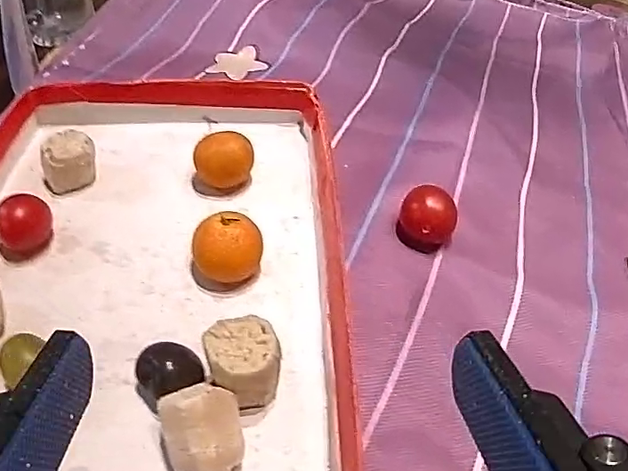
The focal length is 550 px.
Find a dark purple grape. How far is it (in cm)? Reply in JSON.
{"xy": [167, 365], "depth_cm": 19.9}
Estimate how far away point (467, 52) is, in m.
0.47
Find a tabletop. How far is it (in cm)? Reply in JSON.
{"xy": [588, 142], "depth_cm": 36.1}
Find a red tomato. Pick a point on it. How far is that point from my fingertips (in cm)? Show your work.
Where the fingertips would meet: pixel (272, 333), depth ≈ 13.1 cm
Red tomato: pixel (425, 216), depth ≈ 27.2 cm
Forward = object depth - fingertip depth = 27.2 - 13.1 = 14.1 cm
Right of the fingertips ≈ 7.8 cm
Down from the fingertips ≈ -2.1 cm
Straight-line distance = √(forward² + right² + down²) = √(14.1² + 7.8² + (-2.1)²) = 16.2 cm
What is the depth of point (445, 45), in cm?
47.4
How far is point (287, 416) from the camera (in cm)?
20.6
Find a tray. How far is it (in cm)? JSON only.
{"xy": [336, 267], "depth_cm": 23.8}
